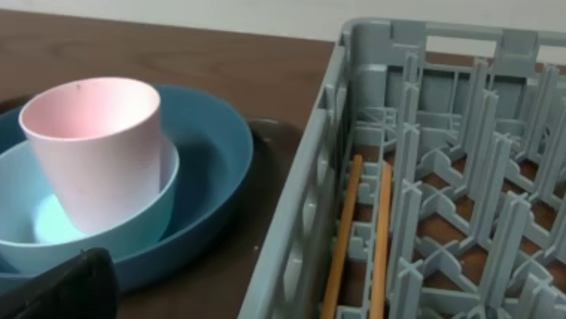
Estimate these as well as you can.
The z-distance from the camera to the spot at pixel column 122, row 236 is 28.5 centimetres.
Checking the spot at pixel column 458, row 11 against the spot at pixel column 565, row 128, the farther from the camera turns out to be the spot at pixel column 458, row 11.
Comparing the spot at pixel column 175, row 221 and the spot at pixel column 33, row 248, the more distant object is the spot at pixel column 175, row 221.
In camera coordinates, the spot at pixel column 82, row 204 has a depth of 30.5 centimetres.
